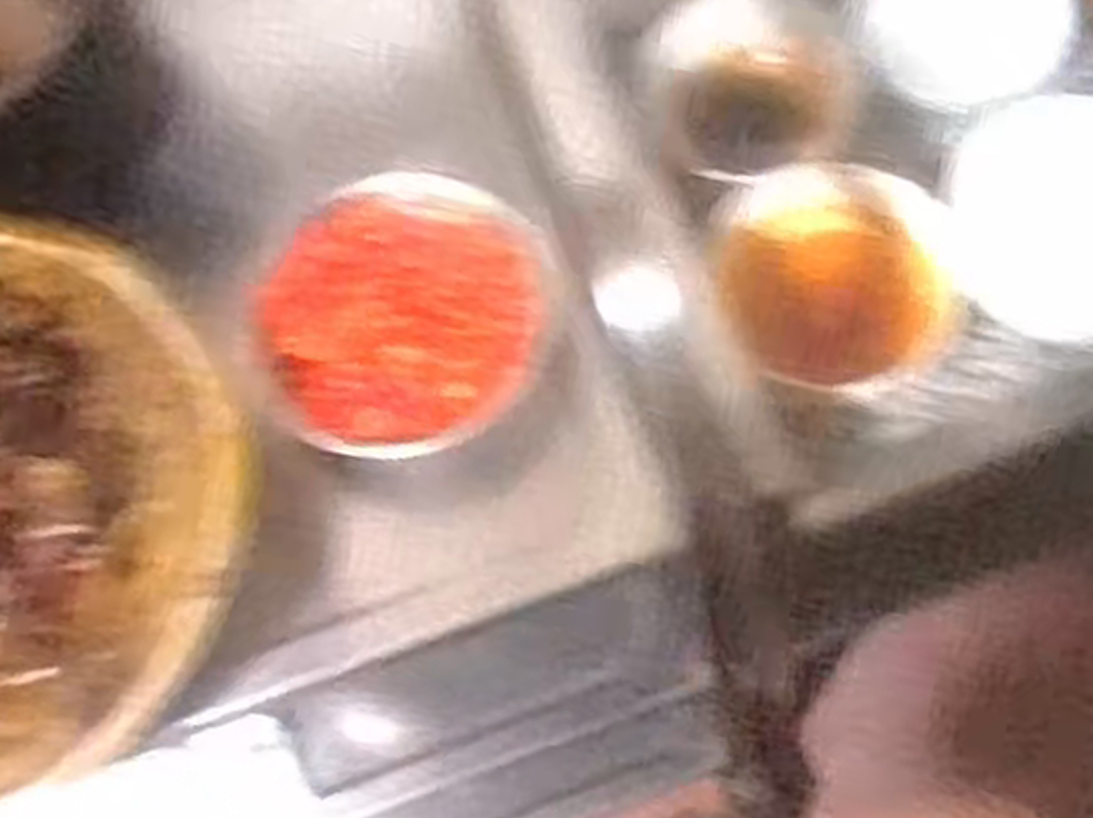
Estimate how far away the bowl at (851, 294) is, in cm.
87.8
